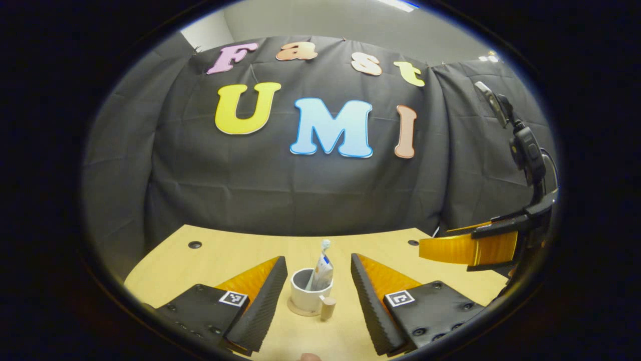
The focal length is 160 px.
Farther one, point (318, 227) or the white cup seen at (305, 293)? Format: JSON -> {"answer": "point (318, 227)"}
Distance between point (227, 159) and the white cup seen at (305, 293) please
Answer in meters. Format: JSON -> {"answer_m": 0.836}
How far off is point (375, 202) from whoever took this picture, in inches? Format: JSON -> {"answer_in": 39.1}
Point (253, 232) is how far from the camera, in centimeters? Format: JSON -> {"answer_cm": 89.0}
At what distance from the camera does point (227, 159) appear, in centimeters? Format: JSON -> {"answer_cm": 79.8}
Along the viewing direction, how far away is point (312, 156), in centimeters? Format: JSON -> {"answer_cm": 88.1}
